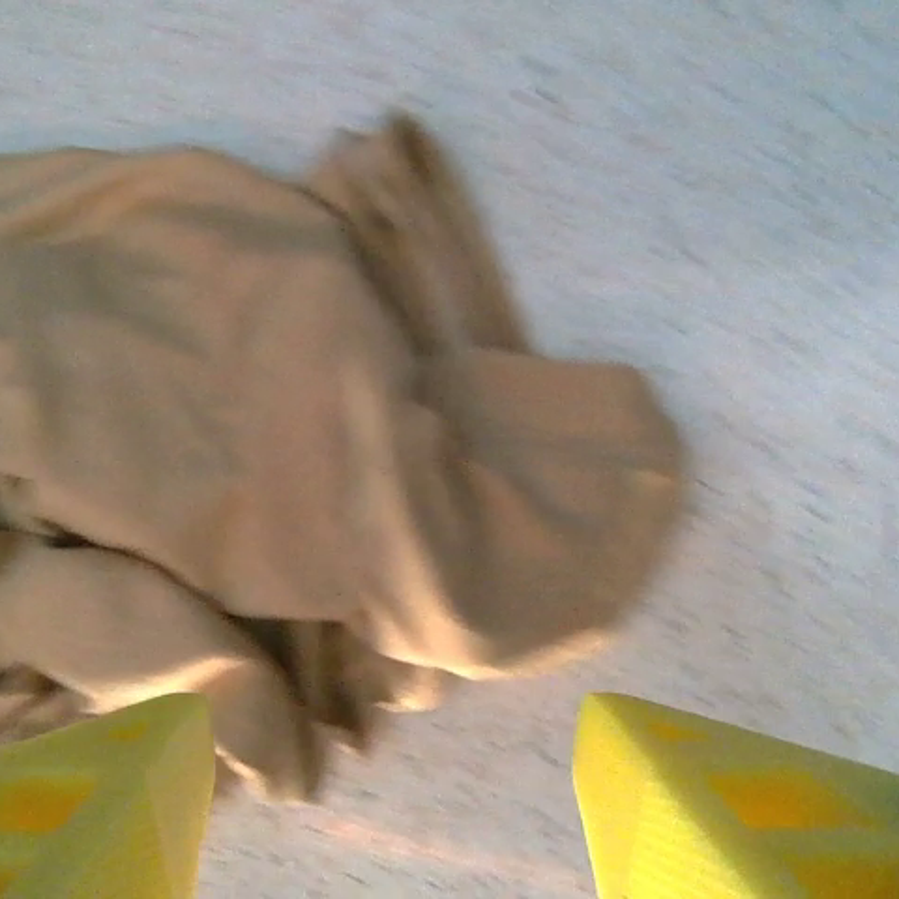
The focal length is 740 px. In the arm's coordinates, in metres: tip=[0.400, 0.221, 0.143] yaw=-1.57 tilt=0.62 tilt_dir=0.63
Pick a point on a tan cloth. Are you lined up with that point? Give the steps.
Tan cloth: at (176, 420)
Spot straight below the gripper: (556, 594)
Gap right in the picture ≈ -0.107 m
Gap up in the picture ≈ 0.050 m
Picture right, in the arm's axes = (cos(yaw), sin(yaw)) = (cos(-1.57), sin(-1.57)) = (0.001, -1.000)
Picture up, in the arm's axes = (-sin(yaw), cos(yaw)) = (1.000, 0.001)
Move = gap right × picture right + gap up × picture up = -0.107 × (0.001, -1.000) + 0.050 × (1.000, 0.001) = (0.050, 0.107) m
Goal = tip + move = (0.400, 0.221) + (0.050, 0.107) = (0.450, 0.328) m
Distance to move = √(0.050² + 0.107²) = 0.118 m
Lined up (within 0.02 m)? 0.118 ≥ 0.02, so no
